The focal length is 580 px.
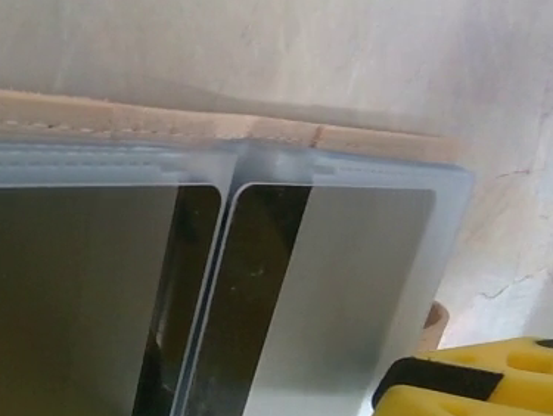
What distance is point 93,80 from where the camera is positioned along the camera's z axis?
0.071 metres

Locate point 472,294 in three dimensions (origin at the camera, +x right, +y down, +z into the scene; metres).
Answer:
(0.067, 0.030, 0.208)

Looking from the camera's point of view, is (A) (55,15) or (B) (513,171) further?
(B) (513,171)

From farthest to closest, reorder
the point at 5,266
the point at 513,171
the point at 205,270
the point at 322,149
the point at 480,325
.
the point at 480,325 → the point at 513,171 → the point at 322,149 → the point at 205,270 → the point at 5,266

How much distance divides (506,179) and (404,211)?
0.081 meters

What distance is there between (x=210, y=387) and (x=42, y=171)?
0.050 m

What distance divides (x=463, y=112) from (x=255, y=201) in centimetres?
8.0

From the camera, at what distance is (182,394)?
91mm

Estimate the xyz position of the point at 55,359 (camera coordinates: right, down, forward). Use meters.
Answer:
(-0.029, 0.020, 0.071)

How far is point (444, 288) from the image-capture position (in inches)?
7.35

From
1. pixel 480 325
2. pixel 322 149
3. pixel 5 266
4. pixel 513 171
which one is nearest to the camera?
pixel 5 266

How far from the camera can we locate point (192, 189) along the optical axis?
78 mm

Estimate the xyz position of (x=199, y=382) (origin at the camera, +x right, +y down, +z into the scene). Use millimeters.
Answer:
(-13, 29, 93)

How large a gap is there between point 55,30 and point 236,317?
0.168 feet

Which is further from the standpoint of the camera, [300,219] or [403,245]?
[403,245]

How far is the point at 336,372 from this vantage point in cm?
12.3

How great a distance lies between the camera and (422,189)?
4.73 inches

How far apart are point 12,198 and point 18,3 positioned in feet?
0.069

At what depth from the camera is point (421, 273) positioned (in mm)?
133

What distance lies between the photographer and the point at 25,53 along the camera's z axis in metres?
0.063

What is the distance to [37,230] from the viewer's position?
0.207ft

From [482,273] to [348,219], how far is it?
11.7cm
